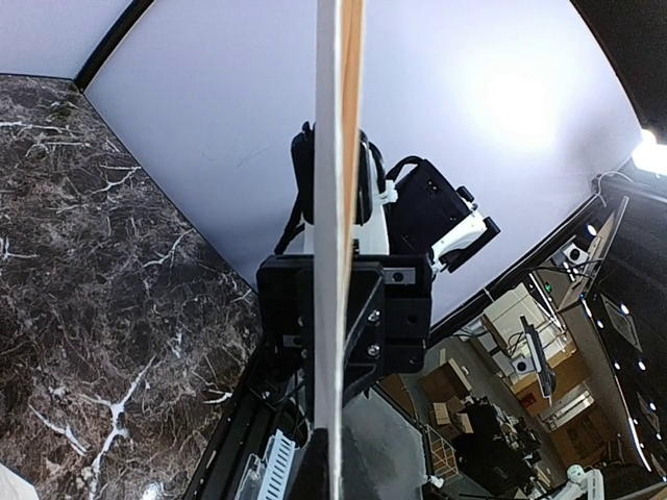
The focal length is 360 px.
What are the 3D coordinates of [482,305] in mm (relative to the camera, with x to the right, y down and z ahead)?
(344, 119, 727)

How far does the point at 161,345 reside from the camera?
1.402ft

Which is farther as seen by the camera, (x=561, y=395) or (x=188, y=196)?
(x=561, y=395)

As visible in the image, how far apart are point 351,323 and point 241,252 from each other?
64.4cm

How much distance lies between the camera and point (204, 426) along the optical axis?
39.2cm

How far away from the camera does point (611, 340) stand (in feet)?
13.54

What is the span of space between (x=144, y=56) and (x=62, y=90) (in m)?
0.20

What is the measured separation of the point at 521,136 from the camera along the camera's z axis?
630 mm

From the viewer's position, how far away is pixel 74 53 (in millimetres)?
582

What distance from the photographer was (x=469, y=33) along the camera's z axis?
0.58m

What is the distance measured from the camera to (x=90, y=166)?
0.52 m

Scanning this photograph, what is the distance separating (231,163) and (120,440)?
0.57 meters

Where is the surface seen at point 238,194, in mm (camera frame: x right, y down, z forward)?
(-182, -120, 732)

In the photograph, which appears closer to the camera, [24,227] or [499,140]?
[24,227]

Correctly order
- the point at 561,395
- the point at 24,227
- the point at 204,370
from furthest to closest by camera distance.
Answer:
the point at 561,395
the point at 204,370
the point at 24,227

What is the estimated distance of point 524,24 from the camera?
21.76 inches

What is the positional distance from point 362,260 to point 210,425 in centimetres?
32.9

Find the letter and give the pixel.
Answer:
[336, 188]
